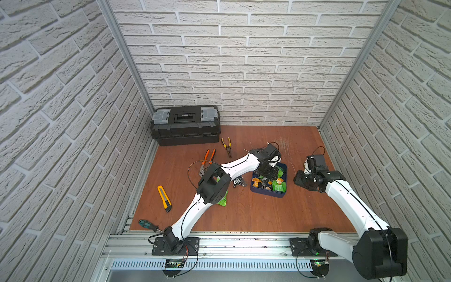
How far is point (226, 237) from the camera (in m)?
0.789
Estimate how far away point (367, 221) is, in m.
0.435
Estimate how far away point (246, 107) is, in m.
1.151
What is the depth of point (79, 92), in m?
0.604
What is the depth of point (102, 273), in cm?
69.5
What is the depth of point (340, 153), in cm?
106.0
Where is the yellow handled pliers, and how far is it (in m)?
(225, 146), 1.108 m
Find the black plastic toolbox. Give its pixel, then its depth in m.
(194, 124), 1.002 m
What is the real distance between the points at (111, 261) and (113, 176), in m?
0.358
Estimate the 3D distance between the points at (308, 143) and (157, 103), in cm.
103.2
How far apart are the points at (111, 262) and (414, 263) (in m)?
1.197
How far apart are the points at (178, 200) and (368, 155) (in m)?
0.984
